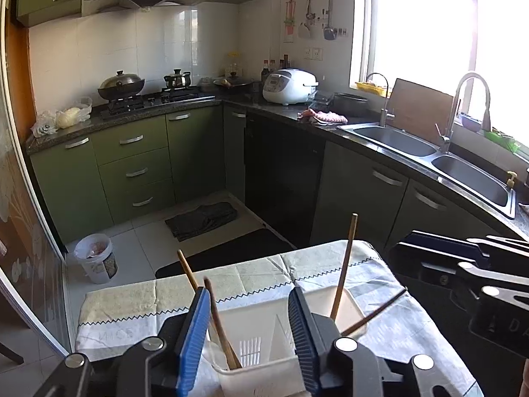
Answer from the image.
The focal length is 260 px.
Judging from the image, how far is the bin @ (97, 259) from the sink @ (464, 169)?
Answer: The estimated distance from the sink @ (464, 169) to the bin @ (97, 259) is 184.8 centimetres.
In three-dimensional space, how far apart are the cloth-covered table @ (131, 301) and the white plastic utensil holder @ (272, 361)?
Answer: The distance separating the cloth-covered table @ (131, 301) and the white plastic utensil holder @ (272, 361) is roughly 31.9 centimetres.
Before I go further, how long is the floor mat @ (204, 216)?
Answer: The real-world length of the floor mat @ (204, 216) comes to approximately 48.4 centimetres.
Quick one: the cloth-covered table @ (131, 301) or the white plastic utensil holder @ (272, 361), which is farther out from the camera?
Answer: As for the white plastic utensil holder @ (272, 361) and the cloth-covered table @ (131, 301), the farther away is the cloth-covered table.
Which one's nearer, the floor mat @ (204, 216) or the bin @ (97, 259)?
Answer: From the camera's viewpoint, the closer of the floor mat @ (204, 216) and the bin @ (97, 259) is the bin.
